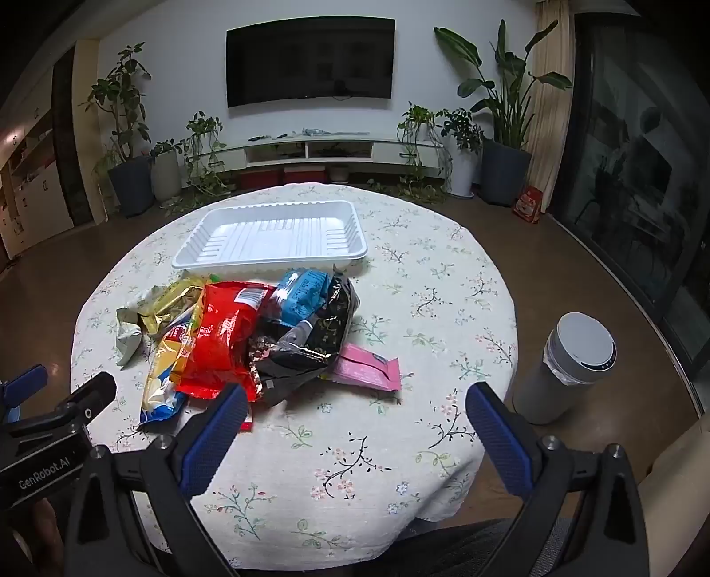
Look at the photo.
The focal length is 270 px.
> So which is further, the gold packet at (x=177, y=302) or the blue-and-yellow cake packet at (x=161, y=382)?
The gold packet.
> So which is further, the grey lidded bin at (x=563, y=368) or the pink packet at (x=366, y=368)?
The grey lidded bin.
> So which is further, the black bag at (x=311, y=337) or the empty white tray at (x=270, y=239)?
The empty white tray.
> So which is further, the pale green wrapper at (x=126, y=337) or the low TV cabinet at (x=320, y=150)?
The low TV cabinet.
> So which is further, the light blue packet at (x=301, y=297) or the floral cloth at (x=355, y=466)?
The light blue packet.
